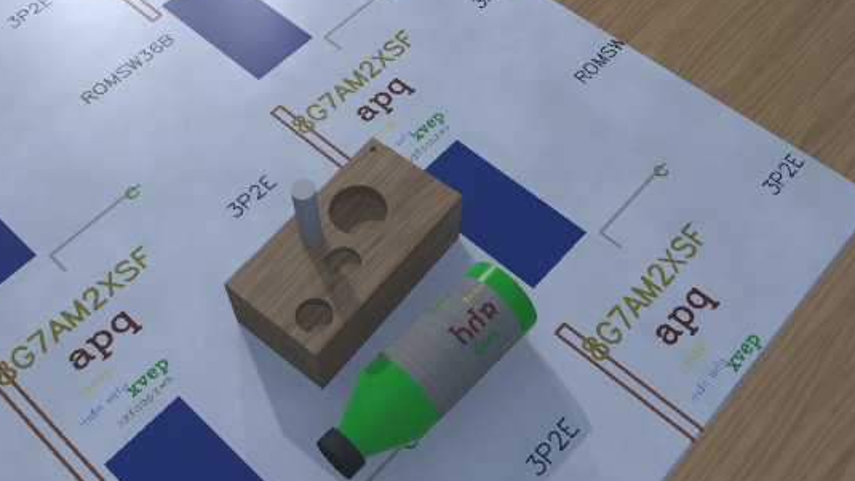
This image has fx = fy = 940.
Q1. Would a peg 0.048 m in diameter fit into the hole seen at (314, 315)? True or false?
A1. false

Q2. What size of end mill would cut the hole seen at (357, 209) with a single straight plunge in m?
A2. 0.039

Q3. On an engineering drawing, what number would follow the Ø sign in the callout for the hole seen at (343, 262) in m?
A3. 0.023

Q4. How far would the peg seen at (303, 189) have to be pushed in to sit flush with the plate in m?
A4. 0.055

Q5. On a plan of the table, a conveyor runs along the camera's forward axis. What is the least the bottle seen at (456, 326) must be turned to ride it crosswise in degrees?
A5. 46

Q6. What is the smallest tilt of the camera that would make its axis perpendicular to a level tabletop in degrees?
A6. 30

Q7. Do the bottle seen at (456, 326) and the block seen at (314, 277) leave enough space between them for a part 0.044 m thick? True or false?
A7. false

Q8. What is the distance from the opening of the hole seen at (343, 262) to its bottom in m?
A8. 0.006

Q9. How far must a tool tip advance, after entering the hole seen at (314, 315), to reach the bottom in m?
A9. 0.010

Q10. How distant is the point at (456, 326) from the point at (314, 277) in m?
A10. 0.096

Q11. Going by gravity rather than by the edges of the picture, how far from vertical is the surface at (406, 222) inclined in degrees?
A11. 90

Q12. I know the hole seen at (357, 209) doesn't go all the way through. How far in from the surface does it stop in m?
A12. 0.014

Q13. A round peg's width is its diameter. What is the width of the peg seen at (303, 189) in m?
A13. 0.015

